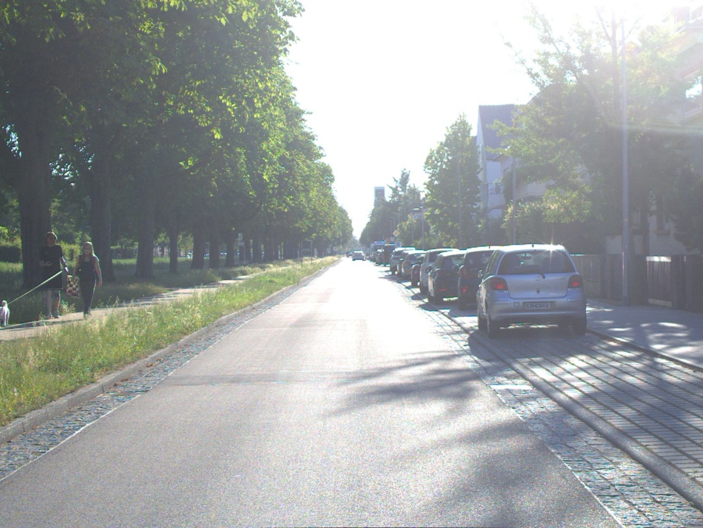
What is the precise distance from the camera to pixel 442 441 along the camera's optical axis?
38.3 feet

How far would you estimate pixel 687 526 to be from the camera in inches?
322

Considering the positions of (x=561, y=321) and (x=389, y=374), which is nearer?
(x=389, y=374)

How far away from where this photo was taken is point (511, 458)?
10.7 metres

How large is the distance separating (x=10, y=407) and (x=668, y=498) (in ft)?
21.6

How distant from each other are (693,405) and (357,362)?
7.03 metres

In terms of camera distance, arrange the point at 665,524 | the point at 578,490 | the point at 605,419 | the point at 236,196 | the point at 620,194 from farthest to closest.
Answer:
the point at 236,196 → the point at 620,194 → the point at 605,419 → the point at 578,490 → the point at 665,524

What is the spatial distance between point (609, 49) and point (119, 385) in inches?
1066

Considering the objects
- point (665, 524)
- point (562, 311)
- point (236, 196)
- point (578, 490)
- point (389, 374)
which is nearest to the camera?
point (665, 524)

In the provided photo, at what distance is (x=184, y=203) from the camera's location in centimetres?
6373

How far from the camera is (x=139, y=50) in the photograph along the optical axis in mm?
30792

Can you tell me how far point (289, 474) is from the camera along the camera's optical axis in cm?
987

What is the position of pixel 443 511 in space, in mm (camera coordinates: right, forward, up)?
(520, 8465, -1381)

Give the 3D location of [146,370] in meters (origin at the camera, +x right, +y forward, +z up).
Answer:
(-2.63, 19.44, -1.36)

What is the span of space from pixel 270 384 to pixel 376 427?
4.72 metres

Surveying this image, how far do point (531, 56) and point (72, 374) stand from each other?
91.2ft

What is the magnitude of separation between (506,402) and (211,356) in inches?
307

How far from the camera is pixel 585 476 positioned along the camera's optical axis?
988cm

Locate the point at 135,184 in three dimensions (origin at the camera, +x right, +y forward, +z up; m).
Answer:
(-9.09, 63.66, 3.35)

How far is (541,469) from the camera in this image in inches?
401

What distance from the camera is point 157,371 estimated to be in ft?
65.8

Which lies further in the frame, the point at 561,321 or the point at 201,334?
the point at 201,334

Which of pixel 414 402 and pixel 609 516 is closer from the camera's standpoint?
pixel 609 516
